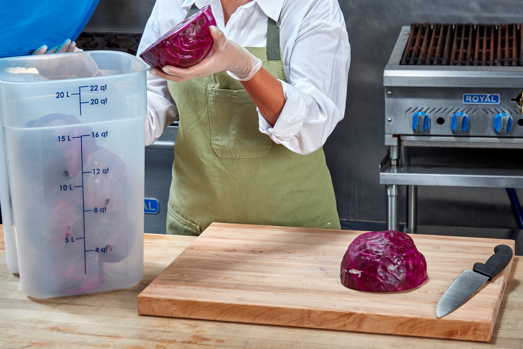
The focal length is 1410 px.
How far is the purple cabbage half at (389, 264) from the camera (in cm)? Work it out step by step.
Edge pixels: (341, 262), (426, 262)
Real span ≈ 14.6 cm
Span in pixels = 426 - 341 = 85 px
Depth = focal length · real span / span in pixels = 1410 · 14.6 / 85 = 242.2 cm
